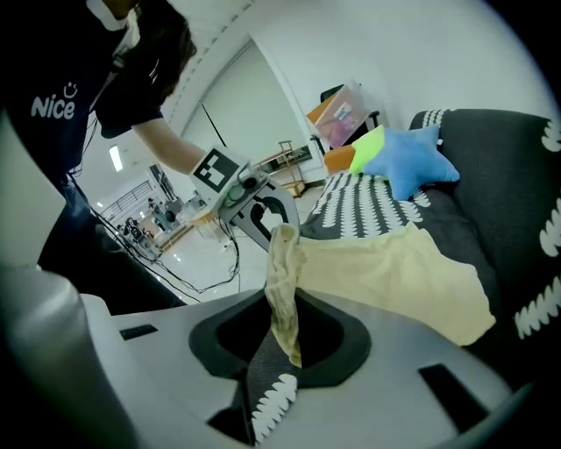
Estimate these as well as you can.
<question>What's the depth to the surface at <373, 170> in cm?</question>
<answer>45.0 centimetres</answer>
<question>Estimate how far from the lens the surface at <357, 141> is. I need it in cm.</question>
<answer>62.3 centimetres</answer>
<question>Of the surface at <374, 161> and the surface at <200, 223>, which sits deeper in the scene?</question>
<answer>the surface at <200, 223></answer>
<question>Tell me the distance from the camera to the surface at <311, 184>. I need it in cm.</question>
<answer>189.8 centimetres</answer>
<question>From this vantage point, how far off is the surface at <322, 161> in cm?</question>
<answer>164.5 centimetres</answer>
